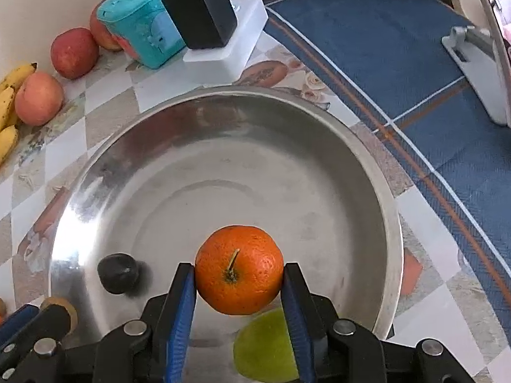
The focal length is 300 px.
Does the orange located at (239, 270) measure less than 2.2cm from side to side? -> no
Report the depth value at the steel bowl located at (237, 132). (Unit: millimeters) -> Estimated at 219mm.
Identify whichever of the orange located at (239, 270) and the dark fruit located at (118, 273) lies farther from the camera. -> The dark fruit, it's more distant.
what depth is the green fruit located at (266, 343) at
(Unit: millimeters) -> I'd say 127mm.
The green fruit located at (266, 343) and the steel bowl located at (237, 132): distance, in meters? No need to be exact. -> That's roughly 0.15m.
